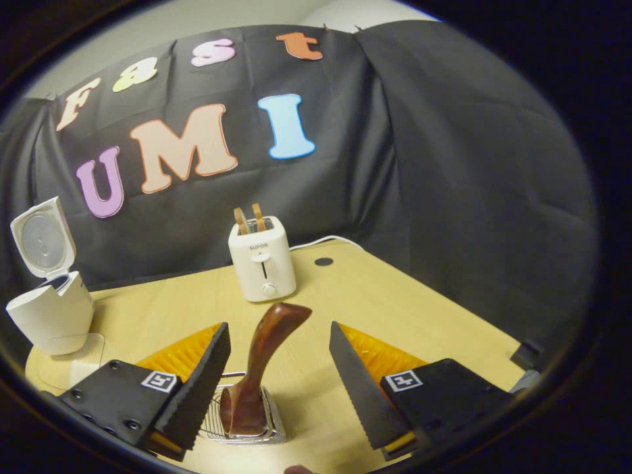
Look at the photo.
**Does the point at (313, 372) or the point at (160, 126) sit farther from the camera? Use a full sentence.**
Between the point at (313, 372) and the point at (160, 126), the greater distance from the camera belongs to the point at (160, 126).

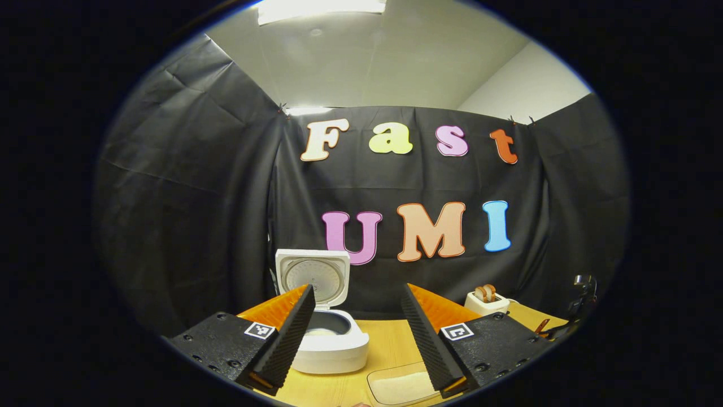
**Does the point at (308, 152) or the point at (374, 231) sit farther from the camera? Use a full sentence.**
Between the point at (308, 152) and the point at (374, 231), the greater distance from the camera belongs to the point at (308, 152).

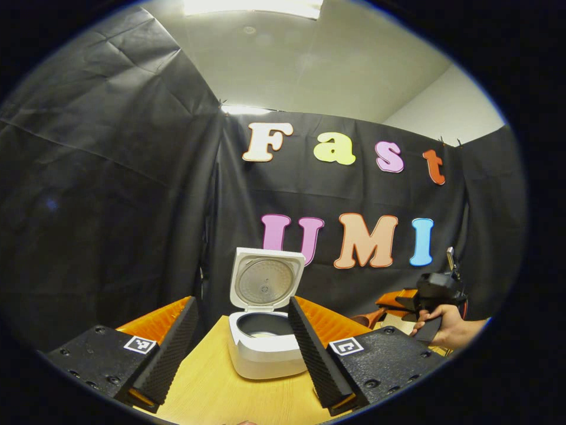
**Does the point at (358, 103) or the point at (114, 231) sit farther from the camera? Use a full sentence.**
Between the point at (358, 103) and the point at (114, 231), the greater distance from the camera belongs to the point at (358, 103).

